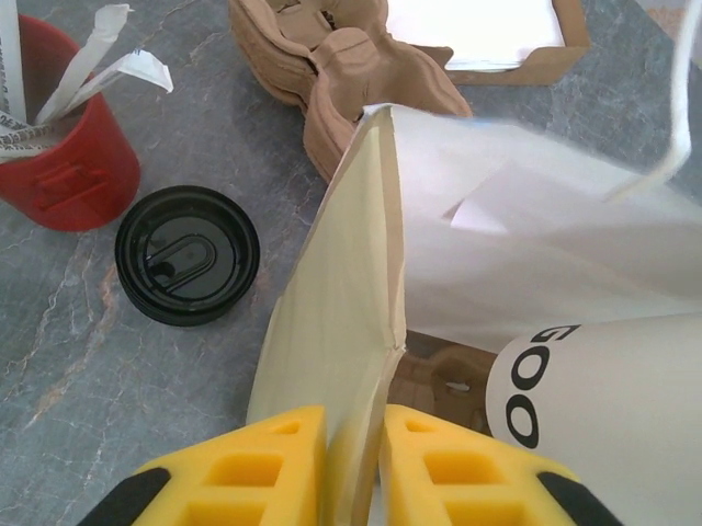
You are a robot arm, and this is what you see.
Q1. Would someone who claims the red cup located at column 77, row 186 lies right of the image centre be mistaken? Answer in JSON.
A1. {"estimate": "yes"}

Q2. In a left-right flipped copy of this picture, which side would the black lid located at column 187, row 246 be on relative to the red cup located at column 77, row 186, left or right? Answer in JSON.
A2. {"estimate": "left"}

